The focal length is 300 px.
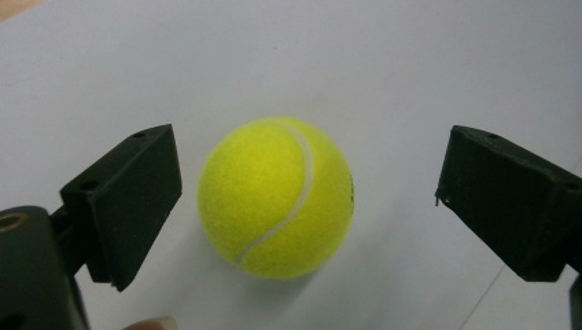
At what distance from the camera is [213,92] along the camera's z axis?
6.83 inches

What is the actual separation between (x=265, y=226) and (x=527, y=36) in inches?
10.08

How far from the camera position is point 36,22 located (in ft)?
0.572

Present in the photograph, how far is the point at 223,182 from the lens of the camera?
103 millimetres

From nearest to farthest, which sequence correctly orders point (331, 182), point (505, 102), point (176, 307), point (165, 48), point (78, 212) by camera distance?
point (78, 212)
point (331, 182)
point (176, 307)
point (165, 48)
point (505, 102)

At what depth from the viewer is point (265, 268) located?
107 mm

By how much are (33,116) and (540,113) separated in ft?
1.025

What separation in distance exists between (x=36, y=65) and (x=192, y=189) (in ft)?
0.379

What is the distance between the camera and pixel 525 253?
0.068 meters

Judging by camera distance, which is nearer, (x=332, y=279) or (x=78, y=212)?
(x=78, y=212)

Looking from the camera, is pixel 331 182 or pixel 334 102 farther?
pixel 334 102

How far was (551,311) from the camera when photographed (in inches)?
6.38

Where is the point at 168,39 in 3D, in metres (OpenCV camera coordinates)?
(-0.074, -0.077, 0.181)

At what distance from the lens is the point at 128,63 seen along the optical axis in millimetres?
173

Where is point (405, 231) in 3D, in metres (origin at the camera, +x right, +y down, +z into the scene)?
(0.064, 0.037, 0.163)

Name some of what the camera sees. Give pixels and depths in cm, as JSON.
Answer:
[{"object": "yellow tennis ball", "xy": [275, 197], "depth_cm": 9.8}]

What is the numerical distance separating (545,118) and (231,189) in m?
0.223

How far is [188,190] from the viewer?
0.155 metres
